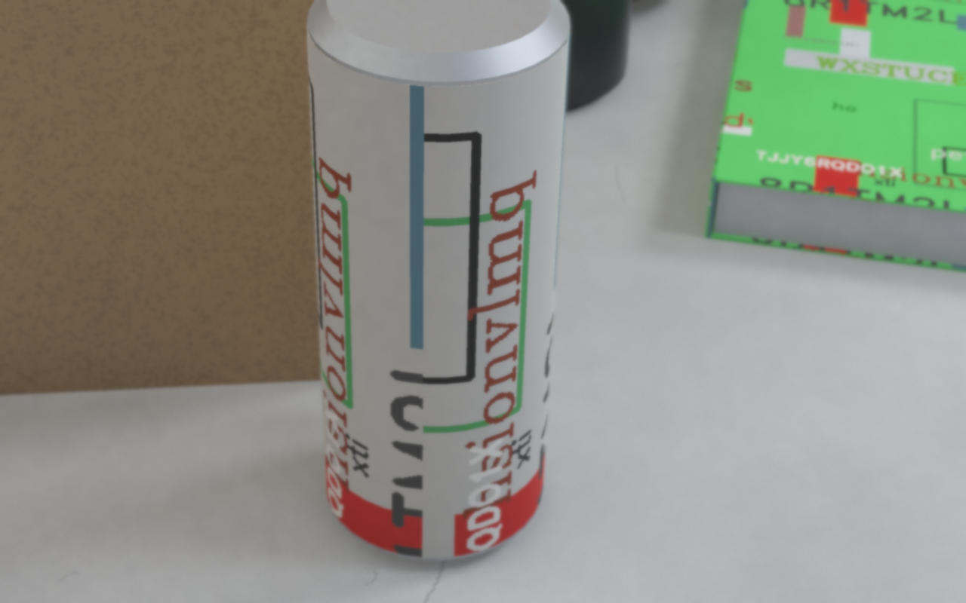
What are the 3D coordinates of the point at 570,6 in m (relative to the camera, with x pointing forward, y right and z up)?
(0.548, 0.028, 0.095)

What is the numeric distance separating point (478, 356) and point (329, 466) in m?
0.058

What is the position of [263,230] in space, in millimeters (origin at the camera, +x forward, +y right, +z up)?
(427, -55, 18)

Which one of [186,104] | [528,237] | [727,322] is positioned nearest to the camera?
[528,237]

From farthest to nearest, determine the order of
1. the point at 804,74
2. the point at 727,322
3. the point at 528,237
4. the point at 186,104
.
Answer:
the point at 804,74 > the point at 727,322 > the point at 186,104 > the point at 528,237

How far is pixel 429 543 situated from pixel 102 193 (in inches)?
4.60

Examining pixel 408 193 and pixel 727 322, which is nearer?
pixel 408 193

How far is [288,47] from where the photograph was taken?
15.66 inches

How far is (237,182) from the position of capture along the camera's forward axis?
418 mm

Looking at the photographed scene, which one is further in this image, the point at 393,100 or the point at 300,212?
the point at 300,212

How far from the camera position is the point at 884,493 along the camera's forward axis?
426 mm

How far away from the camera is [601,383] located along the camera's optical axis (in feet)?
1.505

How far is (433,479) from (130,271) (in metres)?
0.103

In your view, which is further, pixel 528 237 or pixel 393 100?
pixel 528 237

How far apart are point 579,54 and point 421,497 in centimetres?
22.0

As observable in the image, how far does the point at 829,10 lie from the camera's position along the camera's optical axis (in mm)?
596

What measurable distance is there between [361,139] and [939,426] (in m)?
0.193

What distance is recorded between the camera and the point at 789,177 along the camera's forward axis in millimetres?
506

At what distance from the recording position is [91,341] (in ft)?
1.447

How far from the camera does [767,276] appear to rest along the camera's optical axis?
0.501 m

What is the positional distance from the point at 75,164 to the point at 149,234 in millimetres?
26

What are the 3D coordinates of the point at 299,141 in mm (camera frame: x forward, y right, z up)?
(413, -44, 39)

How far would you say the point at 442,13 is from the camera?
13.29 inches
